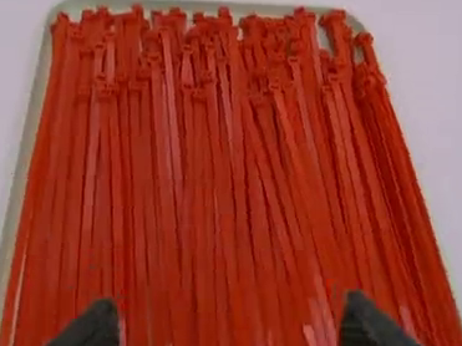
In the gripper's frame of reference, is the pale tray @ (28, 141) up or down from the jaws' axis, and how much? 0.064 m down
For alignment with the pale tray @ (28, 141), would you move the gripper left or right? left
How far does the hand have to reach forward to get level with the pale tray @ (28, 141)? 0.214 m
